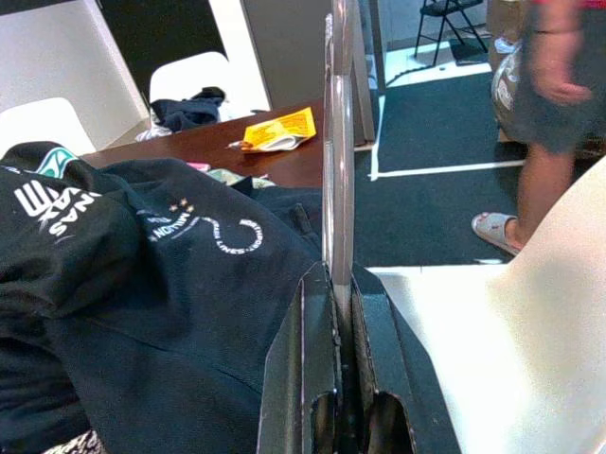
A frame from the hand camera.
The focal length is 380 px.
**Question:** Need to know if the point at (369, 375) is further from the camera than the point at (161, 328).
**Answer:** No

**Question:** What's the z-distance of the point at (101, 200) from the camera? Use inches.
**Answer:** 9.3 inches

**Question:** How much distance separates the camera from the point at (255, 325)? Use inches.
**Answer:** 9.1 inches

